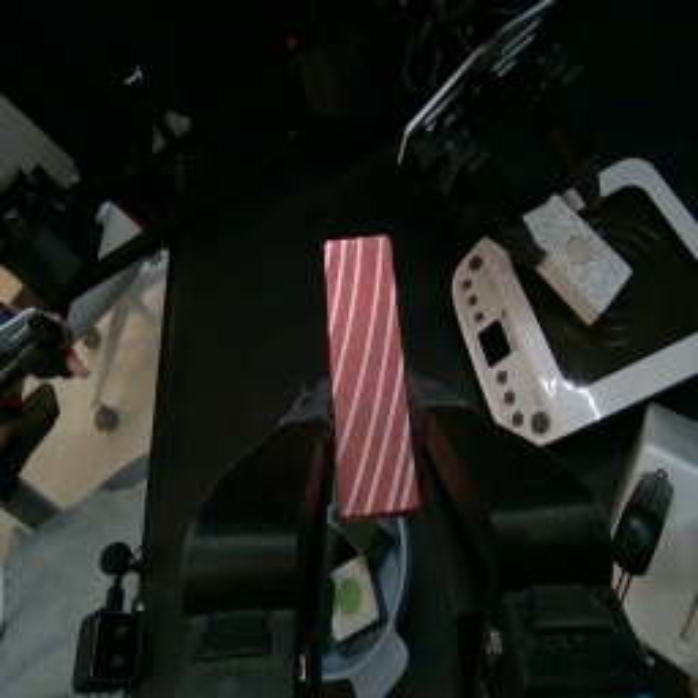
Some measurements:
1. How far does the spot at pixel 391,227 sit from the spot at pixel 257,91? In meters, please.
Approximately 0.291 meters.
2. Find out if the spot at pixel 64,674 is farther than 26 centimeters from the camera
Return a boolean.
True
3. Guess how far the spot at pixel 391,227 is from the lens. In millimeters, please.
About 495 millimeters from the camera.
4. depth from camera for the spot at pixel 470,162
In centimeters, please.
Its depth is about 28.1 centimeters.
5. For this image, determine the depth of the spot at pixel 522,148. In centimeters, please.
Estimated at 42.8 centimeters.
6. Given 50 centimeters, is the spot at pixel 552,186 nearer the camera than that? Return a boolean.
True
